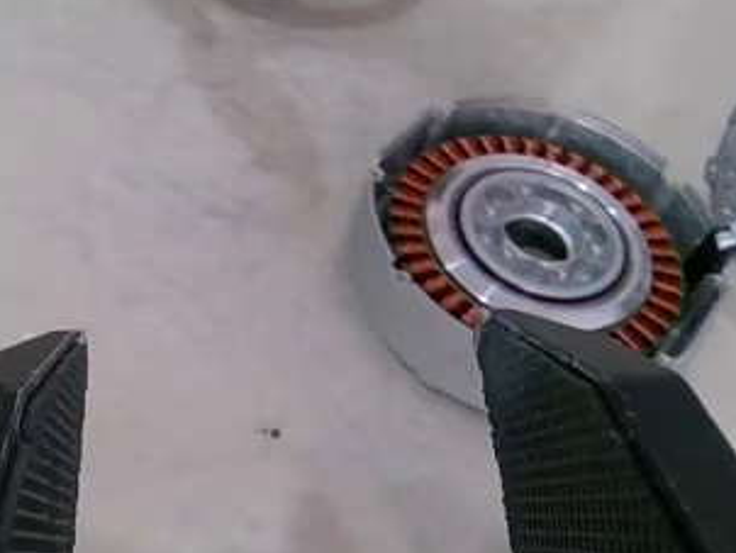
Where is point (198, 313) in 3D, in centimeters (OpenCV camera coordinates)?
(-4.3, 1.0, 24.4)

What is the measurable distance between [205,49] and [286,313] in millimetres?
108

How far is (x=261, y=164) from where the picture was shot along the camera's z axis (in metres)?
0.282

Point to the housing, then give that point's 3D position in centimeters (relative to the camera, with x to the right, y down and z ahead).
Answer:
[539,247], at (4.6, -0.8, 27.2)

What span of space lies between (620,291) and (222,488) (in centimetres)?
11.6

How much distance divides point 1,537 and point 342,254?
0.206m

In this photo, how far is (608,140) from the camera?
0.290 m

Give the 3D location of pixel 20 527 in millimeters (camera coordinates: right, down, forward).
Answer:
(-26, 19, 68)

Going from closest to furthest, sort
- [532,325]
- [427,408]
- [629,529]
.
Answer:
[629,529]
[532,325]
[427,408]

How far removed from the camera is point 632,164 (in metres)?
0.289

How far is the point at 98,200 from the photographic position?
261 millimetres

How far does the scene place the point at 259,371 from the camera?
0.777ft

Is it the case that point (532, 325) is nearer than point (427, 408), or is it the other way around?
point (532, 325)

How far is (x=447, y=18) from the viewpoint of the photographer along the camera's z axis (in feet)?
1.131

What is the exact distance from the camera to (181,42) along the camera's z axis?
310 mm

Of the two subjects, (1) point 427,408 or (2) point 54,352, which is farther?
(1) point 427,408

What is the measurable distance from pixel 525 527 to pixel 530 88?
24.6 cm

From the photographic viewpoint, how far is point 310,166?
0.939ft
